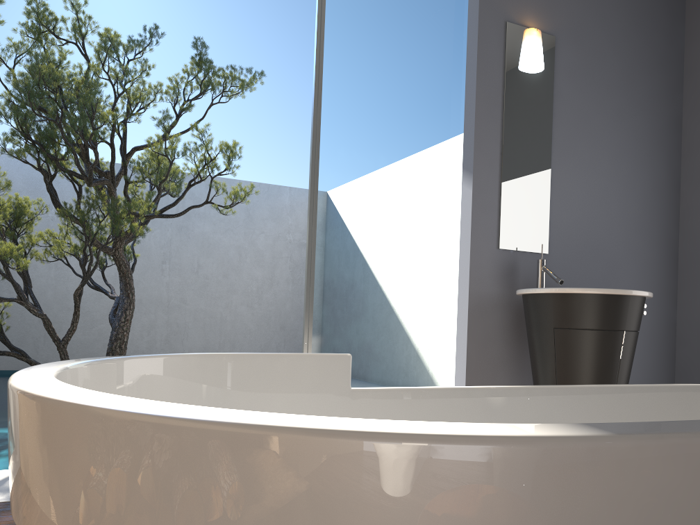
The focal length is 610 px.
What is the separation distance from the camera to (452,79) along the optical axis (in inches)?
138

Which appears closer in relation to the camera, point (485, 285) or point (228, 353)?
point (228, 353)

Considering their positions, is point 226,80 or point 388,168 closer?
point 388,168

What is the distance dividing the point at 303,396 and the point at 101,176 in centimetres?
479

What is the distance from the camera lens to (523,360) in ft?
11.3

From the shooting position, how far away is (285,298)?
917cm

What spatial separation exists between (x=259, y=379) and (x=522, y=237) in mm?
2609

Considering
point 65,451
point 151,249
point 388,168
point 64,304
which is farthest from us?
point 151,249

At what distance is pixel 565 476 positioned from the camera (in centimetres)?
40

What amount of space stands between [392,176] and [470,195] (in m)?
0.45

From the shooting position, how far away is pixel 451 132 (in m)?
3.48

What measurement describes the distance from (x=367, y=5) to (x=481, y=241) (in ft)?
4.49

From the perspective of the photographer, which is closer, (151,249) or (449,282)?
(449,282)

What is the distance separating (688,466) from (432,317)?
115 inches

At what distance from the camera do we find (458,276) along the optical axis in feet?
11.2

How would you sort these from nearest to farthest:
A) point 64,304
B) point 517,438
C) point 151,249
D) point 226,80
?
1. point 517,438
2. point 226,80
3. point 64,304
4. point 151,249

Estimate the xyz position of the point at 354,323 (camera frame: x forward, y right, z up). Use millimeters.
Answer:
(3138, 23, -312)

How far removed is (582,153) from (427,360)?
62.4 inches

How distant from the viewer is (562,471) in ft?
1.32

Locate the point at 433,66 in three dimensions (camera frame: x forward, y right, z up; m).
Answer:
(3.45, 0.46, 1.07)

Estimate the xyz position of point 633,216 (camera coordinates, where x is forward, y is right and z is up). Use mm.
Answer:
(3895, 1782, 288)

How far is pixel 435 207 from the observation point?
3.40 m

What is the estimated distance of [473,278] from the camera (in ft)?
10.9
